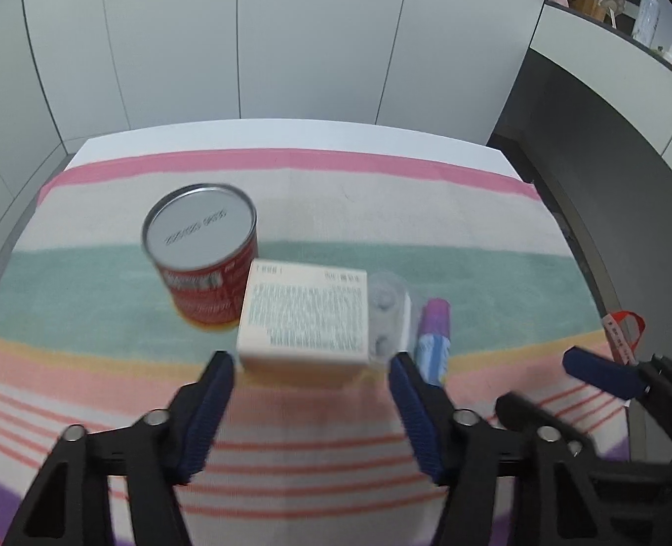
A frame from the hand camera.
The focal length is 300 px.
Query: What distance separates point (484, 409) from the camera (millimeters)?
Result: 156 mm
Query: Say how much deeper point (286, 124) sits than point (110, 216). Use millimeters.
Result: 102 mm
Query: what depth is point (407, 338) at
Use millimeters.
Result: 164 mm
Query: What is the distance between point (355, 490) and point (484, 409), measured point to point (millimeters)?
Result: 90 mm
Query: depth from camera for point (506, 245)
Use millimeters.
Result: 240 mm
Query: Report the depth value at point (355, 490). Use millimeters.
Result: 123 mm
